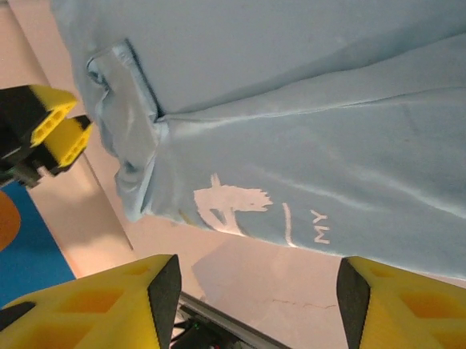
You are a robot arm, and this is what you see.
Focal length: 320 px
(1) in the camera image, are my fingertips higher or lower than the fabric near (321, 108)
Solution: Lower.
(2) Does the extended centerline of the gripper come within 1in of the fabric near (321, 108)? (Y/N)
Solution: N.
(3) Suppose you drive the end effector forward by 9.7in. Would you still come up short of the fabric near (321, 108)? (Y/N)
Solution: N.
